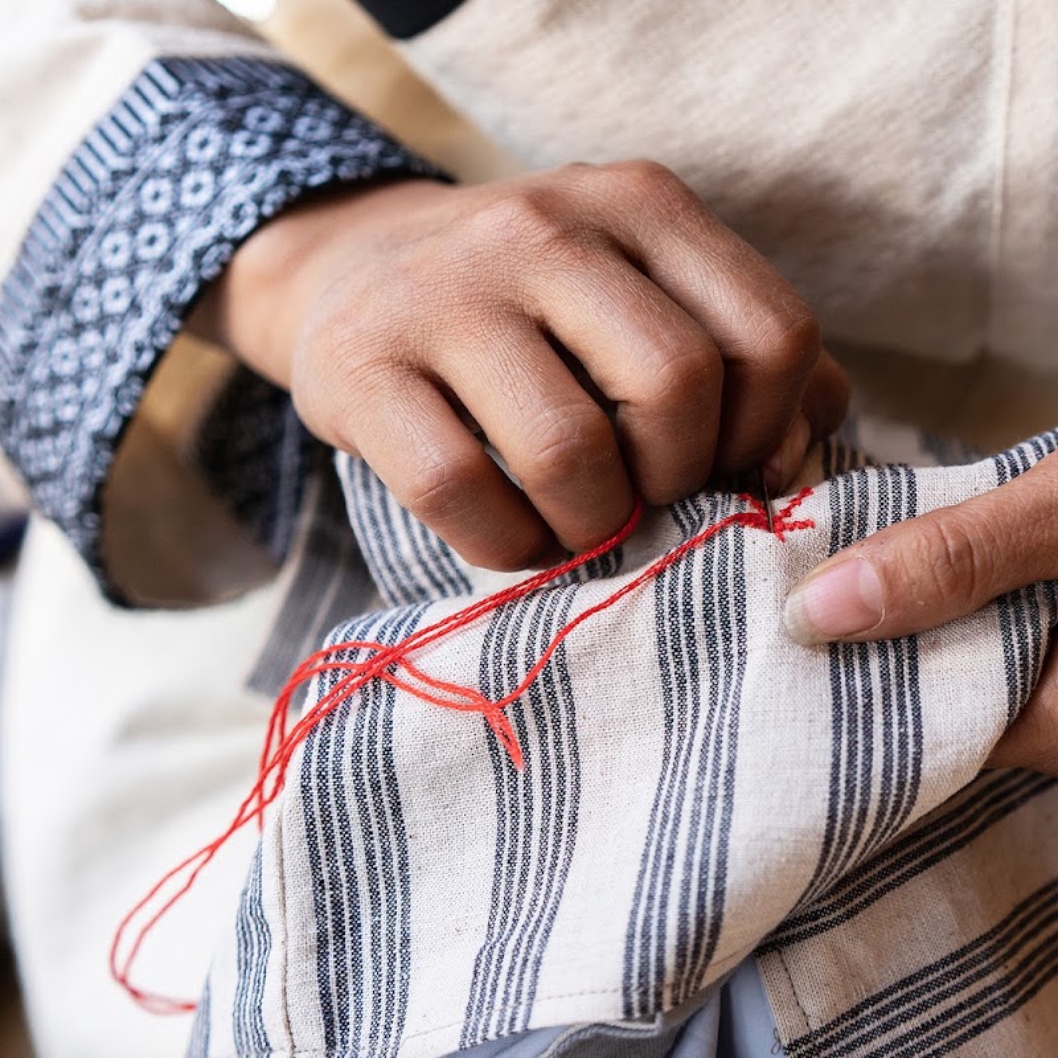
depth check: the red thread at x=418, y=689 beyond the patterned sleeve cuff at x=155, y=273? no
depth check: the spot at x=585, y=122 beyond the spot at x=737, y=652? yes
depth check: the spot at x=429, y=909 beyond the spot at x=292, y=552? no
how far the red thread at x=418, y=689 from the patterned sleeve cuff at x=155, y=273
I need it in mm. 129 millimetres
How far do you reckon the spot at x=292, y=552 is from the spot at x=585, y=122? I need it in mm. 128 millimetres
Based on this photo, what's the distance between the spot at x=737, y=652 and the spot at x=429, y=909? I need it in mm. 70 millimetres
